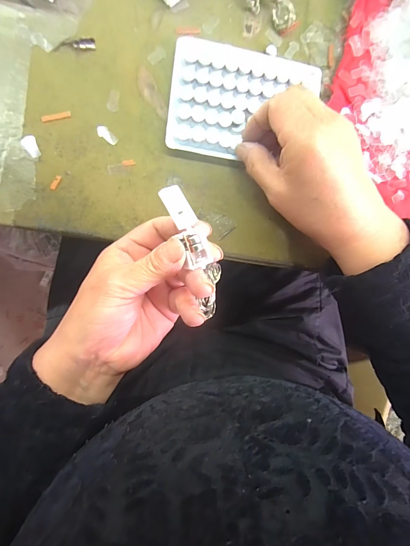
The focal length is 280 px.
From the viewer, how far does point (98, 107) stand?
0.230 metres

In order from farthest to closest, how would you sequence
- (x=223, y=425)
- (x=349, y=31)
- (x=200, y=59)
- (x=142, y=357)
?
(x=349, y=31) → (x=200, y=59) → (x=142, y=357) → (x=223, y=425)

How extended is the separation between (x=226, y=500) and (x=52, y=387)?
130 millimetres

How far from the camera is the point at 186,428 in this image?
0.499ft

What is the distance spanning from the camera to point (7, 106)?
0.705 feet

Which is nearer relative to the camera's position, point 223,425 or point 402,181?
point 223,425

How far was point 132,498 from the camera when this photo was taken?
12.5 centimetres

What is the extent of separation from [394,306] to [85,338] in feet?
0.697

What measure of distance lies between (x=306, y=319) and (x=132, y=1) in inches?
14.04

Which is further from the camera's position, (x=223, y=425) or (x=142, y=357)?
(x=142, y=357)

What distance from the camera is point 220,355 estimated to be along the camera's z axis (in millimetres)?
334

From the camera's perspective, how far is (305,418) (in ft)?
0.518

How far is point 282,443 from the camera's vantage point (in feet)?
0.477

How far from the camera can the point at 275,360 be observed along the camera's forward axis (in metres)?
0.350

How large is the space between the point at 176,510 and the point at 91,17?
337mm

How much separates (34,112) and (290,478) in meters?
0.297

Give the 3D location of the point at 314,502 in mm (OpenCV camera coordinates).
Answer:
(49, 103, 126)

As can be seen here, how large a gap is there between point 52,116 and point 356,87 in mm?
265

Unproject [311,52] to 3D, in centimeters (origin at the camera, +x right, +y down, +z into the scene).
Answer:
(9.8, -20.4, 25.9)

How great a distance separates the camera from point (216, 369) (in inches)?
12.53

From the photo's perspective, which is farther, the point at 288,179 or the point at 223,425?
the point at 288,179

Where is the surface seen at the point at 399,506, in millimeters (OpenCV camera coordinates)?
(88, 105, 126)

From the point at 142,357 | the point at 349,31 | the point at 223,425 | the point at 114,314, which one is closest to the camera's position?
the point at 223,425
